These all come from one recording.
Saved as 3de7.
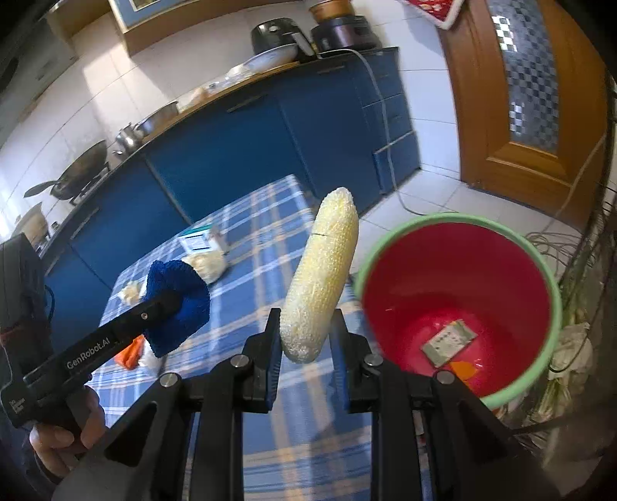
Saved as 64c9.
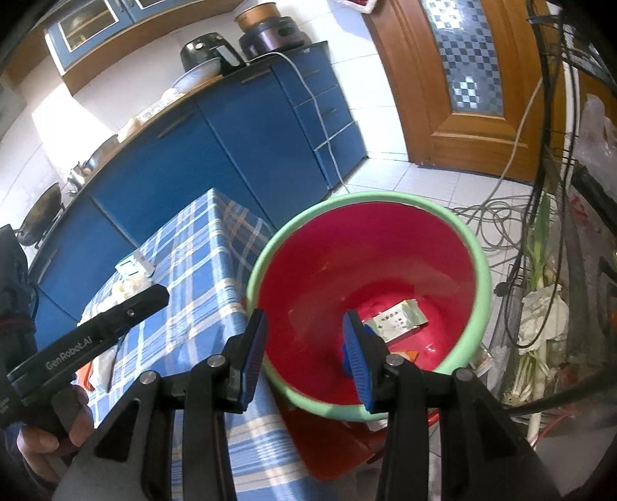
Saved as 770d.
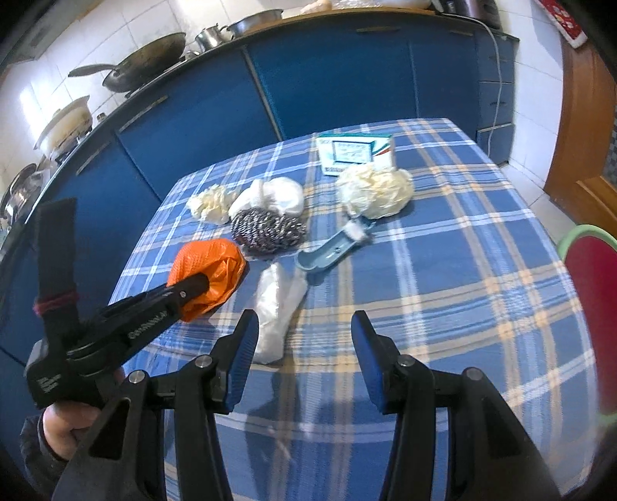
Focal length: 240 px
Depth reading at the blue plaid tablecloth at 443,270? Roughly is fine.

about 158 mm

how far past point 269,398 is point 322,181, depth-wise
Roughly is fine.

about 136 mm

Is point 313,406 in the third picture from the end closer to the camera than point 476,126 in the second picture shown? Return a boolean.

true

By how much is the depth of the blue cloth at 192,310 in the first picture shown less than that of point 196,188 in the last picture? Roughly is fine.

221 mm

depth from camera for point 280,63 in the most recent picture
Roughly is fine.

about 428 mm

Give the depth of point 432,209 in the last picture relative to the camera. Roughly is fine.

about 198 mm

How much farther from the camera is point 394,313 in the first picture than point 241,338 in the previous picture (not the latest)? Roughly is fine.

273 mm

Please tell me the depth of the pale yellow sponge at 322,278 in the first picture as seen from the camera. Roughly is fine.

about 101 mm

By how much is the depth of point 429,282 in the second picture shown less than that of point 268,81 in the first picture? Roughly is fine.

312 mm

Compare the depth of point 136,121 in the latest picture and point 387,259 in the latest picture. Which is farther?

point 136,121 in the latest picture

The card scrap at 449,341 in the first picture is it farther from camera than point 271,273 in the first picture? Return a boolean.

true

